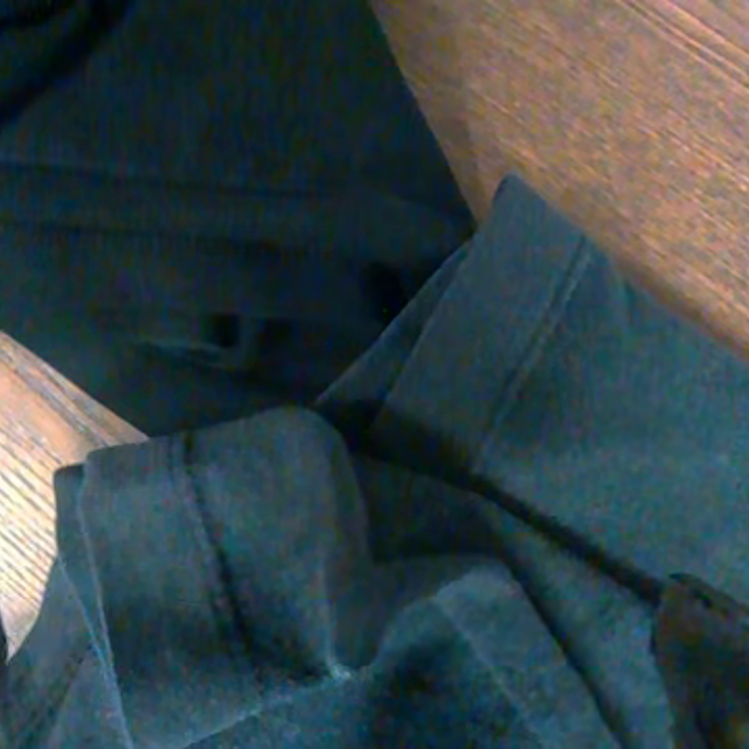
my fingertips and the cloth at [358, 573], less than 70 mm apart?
yes
